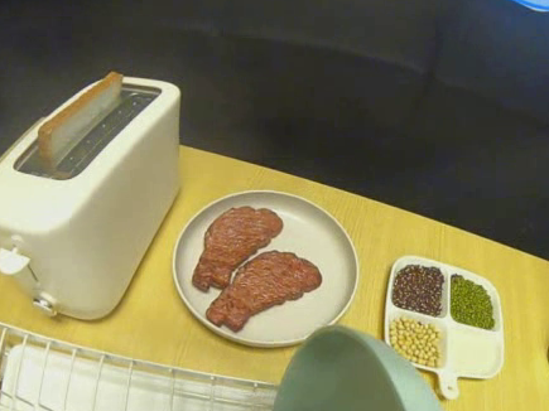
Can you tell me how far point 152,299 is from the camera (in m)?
0.43

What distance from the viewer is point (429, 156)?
0.62 meters

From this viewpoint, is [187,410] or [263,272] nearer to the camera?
[187,410]

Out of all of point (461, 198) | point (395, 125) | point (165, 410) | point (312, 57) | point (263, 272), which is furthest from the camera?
point (461, 198)

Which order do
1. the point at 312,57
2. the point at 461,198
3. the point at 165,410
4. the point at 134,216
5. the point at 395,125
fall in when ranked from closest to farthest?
1. the point at 165,410
2. the point at 134,216
3. the point at 312,57
4. the point at 395,125
5. the point at 461,198

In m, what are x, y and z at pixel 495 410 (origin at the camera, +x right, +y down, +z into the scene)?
(0.233, 0.263, 0.357)

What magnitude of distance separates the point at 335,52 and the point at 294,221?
265mm

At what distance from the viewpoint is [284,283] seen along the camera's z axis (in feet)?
1.44

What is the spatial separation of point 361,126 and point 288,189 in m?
0.16

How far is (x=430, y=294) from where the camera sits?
461 mm

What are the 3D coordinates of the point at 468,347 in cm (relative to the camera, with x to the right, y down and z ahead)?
(21.8, 18.6, 40.8)

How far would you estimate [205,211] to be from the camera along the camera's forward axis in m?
0.49

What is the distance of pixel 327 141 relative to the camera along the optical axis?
2.124 ft

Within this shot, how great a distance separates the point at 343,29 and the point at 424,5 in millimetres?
106

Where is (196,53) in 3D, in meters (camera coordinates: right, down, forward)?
(-0.142, -0.257, 0.574)

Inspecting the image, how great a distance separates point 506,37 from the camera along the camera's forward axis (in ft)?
1.45

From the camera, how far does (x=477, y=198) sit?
0.65 m

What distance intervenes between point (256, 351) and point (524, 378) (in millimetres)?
329

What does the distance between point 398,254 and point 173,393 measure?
1.118 feet

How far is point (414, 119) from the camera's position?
1.898 feet

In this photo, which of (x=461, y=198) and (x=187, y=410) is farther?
(x=461, y=198)

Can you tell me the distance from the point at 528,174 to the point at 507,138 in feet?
0.31
